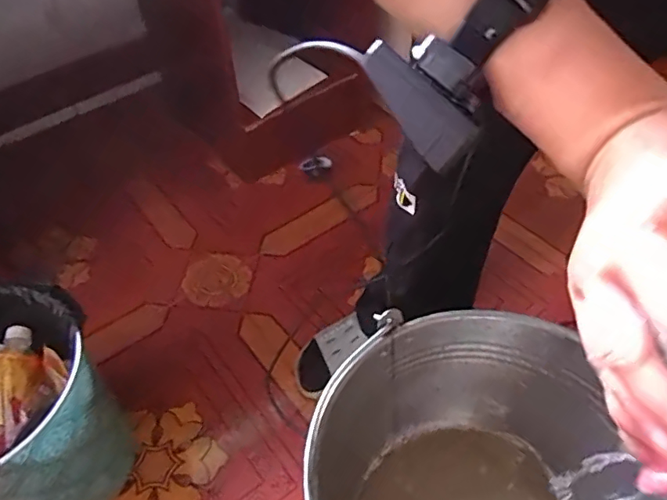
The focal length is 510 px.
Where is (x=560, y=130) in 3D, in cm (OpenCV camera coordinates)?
(10.5, -5.5, 25.1)

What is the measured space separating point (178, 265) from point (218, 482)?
0.424 metres

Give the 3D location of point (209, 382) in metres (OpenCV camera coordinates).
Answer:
(-0.201, 0.214, 0.804)

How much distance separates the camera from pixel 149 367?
0.811 m

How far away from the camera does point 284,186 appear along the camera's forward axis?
1.131 m

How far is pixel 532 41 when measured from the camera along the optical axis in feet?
0.806

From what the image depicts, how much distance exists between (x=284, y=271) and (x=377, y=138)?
0.442 metres

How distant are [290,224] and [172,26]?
2.007 feet

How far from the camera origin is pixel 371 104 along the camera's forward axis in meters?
1.239

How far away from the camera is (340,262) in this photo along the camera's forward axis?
978mm

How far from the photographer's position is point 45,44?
1.261 metres

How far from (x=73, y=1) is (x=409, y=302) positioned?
1.201m

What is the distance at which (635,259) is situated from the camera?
0.183 metres

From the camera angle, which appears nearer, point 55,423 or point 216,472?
point 55,423

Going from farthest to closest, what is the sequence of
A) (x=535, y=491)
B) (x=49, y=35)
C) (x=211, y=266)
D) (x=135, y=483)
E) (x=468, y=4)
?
(x=49, y=35), (x=211, y=266), (x=135, y=483), (x=535, y=491), (x=468, y=4)

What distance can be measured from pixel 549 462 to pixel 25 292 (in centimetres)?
65.8

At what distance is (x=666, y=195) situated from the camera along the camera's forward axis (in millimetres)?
181

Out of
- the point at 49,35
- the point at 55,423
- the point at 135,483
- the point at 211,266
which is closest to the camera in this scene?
the point at 55,423

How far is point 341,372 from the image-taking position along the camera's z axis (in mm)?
484

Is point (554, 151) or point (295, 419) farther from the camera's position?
point (295, 419)

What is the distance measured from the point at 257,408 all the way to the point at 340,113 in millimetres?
734

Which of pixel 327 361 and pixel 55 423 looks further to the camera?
pixel 327 361

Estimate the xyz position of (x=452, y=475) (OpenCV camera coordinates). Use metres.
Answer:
(0.142, 0.274, 0.618)
